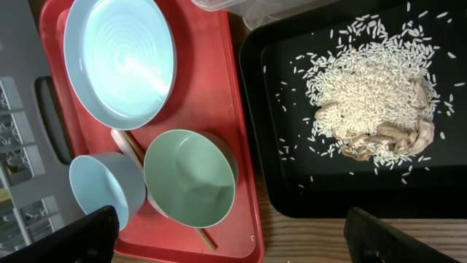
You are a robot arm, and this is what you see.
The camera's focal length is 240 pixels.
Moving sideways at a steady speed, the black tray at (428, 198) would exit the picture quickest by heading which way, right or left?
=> right
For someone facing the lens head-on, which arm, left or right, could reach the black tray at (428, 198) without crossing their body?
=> left
